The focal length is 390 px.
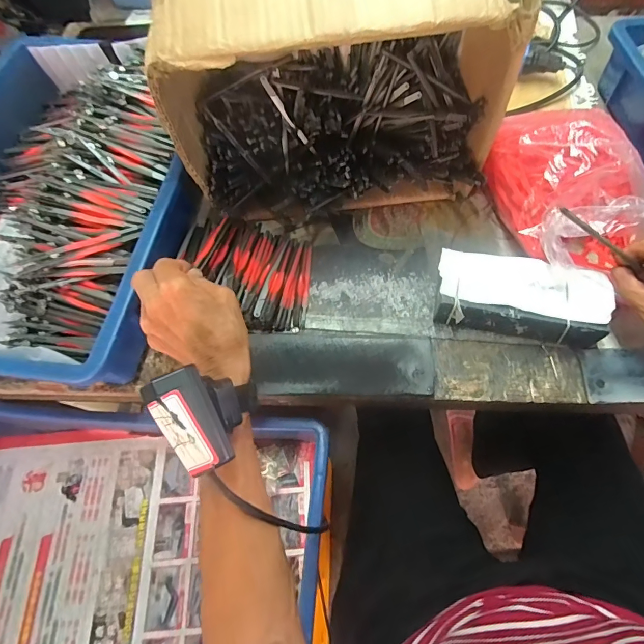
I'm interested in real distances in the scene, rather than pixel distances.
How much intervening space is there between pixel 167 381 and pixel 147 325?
6.9 centimetres

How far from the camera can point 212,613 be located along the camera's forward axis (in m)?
0.26

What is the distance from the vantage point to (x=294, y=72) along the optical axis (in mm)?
397

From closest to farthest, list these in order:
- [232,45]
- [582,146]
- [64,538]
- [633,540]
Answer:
[232,45]
[582,146]
[633,540]
[64,538]

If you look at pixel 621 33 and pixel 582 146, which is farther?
pixel 621 33

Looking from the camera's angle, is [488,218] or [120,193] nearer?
[120,193]

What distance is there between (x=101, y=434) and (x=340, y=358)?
1.028 ft

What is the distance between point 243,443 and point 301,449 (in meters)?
0.18

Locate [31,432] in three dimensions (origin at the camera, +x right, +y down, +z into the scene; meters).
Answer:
(-0.344, 0.130, 0.512)

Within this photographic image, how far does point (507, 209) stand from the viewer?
16.00 inches

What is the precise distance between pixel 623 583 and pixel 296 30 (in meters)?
0.56

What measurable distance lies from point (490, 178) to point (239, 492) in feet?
1.31

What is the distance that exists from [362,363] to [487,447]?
1.657 feet

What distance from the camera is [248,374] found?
0.32m

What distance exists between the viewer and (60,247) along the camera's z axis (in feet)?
1.22

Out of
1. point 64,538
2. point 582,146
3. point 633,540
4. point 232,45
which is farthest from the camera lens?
point 64,538

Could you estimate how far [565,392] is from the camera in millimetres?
355

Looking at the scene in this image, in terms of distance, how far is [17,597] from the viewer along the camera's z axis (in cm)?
44.4

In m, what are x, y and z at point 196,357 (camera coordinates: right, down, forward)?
(-0.094, 0.026, 0.312)

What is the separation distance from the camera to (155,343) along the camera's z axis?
12.73 inches

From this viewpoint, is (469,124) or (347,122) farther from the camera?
(347,122)

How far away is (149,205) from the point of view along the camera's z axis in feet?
1.30

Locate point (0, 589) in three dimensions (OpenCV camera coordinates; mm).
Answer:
(-325, 272, 449)
